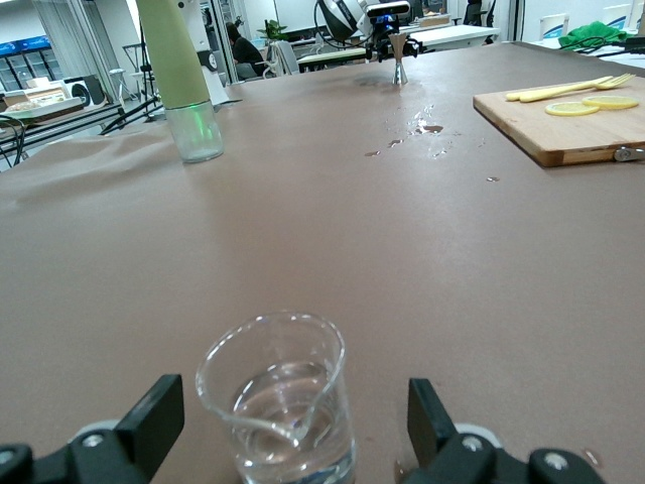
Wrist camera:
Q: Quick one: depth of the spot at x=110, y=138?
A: 0.890 metres
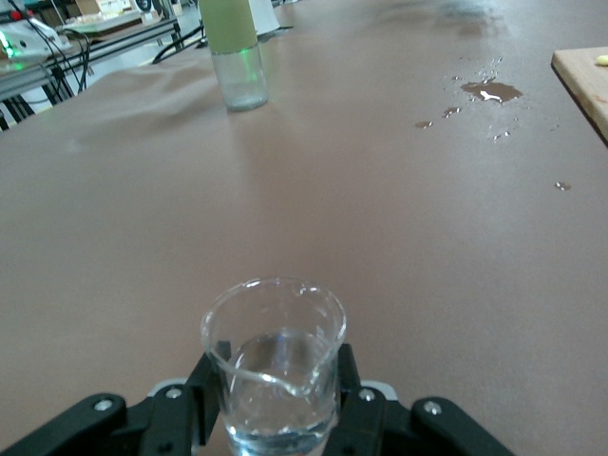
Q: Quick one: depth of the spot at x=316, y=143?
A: 0.434 metres
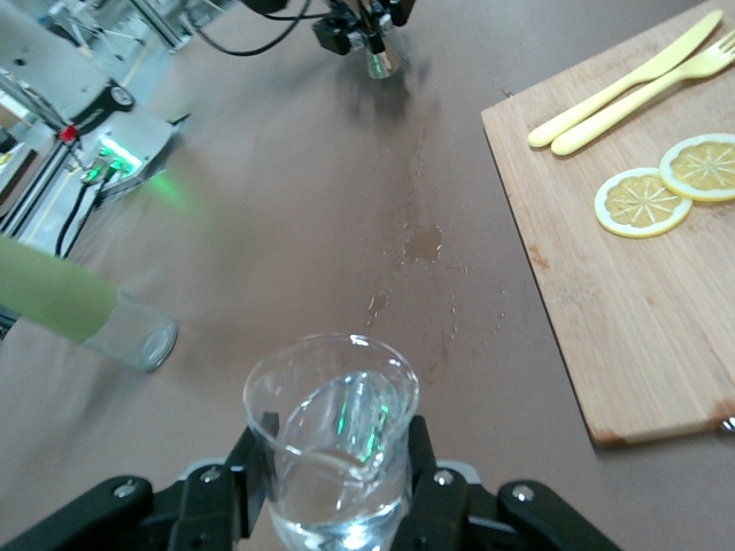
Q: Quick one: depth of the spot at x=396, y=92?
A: 0.582 metres
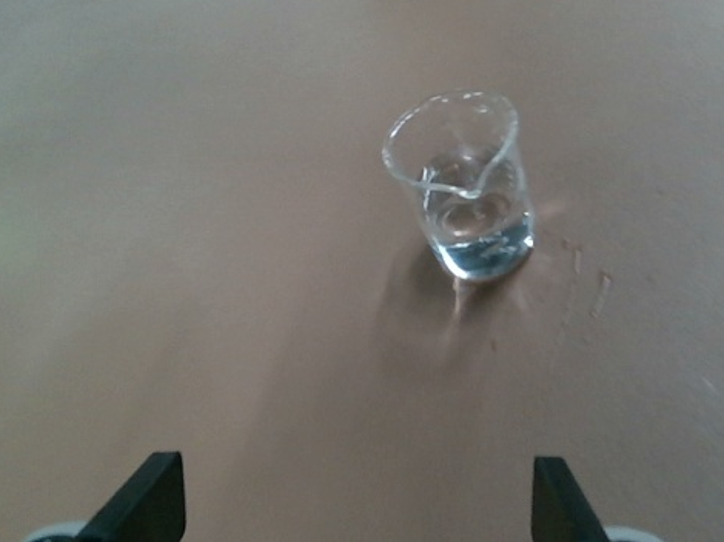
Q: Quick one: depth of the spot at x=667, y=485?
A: 0.173 metres
